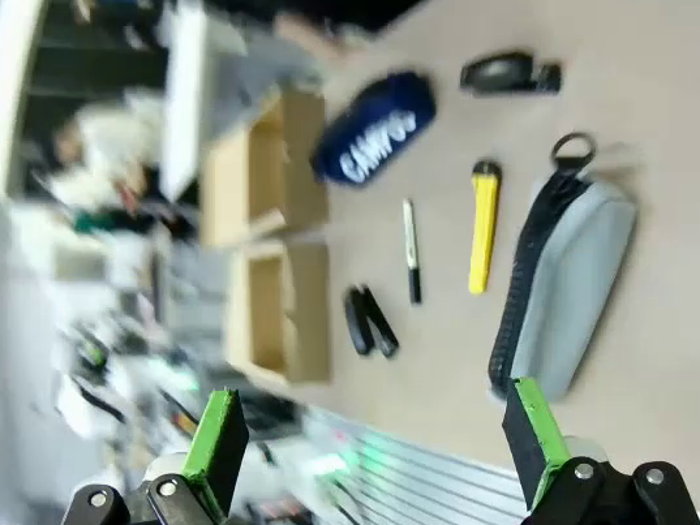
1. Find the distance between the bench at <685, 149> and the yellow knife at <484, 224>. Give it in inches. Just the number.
9.3
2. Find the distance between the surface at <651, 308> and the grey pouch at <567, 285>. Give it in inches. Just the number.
3.1
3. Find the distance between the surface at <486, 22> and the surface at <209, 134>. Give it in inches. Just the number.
61.0
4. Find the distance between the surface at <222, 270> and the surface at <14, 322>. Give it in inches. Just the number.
114.8
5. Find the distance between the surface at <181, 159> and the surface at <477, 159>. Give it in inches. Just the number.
67.8
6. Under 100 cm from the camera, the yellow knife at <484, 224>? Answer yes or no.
Yes.
